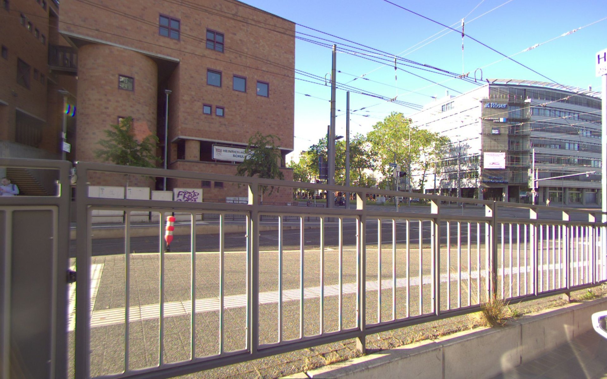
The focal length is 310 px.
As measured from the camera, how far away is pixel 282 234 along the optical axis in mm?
10736

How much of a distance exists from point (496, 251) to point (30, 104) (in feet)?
126

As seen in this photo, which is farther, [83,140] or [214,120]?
[214,120]

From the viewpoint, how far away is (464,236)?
1090 centimetres

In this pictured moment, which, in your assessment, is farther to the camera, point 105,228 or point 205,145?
point 205,145

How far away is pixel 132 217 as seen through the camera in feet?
40.3

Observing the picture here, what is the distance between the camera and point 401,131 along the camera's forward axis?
64.9 metres

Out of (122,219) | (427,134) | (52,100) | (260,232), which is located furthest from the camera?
(427,134)

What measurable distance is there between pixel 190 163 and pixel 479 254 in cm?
2657

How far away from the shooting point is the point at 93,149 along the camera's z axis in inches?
804

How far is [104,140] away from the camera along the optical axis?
20.2 meters

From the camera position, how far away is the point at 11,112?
26.3m

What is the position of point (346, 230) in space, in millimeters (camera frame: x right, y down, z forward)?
(1578, 1437, 12095)

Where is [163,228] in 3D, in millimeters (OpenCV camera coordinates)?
(-3308, 826, 7248)

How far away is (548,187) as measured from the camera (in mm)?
68686

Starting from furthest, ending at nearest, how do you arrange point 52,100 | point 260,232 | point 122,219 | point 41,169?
point 52,100, point 41,169, point 122,219, point 260,232

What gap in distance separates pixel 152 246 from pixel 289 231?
17.2 ft

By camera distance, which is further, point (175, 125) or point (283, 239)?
point (175, 125)

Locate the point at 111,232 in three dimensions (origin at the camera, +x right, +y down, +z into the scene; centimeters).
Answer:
(-600, 120, 962)

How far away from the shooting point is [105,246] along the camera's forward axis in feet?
25.9

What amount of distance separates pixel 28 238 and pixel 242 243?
5938 millimetres

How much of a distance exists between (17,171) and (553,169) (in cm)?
8920

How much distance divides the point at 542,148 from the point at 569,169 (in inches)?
372
